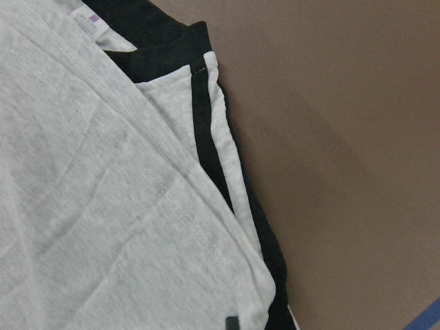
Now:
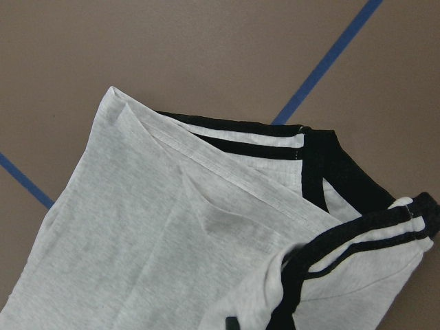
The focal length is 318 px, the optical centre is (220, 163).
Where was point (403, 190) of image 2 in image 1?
out of view
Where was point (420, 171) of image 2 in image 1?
out of view
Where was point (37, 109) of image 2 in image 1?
out of view
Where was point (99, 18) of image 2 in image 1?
out of view
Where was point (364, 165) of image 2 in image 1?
out of view
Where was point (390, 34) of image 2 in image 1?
out of view
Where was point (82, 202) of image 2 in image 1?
out of view
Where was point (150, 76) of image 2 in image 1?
out of view
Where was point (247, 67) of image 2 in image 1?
out of view
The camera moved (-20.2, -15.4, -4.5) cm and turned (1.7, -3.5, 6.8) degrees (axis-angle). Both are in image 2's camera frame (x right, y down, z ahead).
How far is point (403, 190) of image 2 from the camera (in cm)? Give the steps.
Match in image 1: out of view, so can't triangulate
Estimated depth ≈ 26.4 cm
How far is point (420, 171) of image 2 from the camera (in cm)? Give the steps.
Match in image 1: out of view, so can't triangulate
Estimated depth ≈ 26.2 cm
